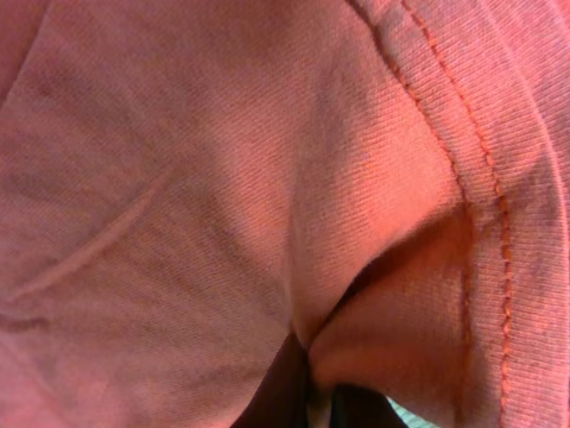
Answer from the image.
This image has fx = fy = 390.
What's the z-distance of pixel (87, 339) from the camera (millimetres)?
Roughly 127mm from the viewpoint.
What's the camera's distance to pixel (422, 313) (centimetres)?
About 7.9cm from the camera.
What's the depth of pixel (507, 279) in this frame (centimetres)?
Depth: 7.1cm.
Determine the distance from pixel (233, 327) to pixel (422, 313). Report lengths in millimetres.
~50mm
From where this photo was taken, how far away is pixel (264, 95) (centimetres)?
The depth is 7.9cm.
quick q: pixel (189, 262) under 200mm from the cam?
Yes.
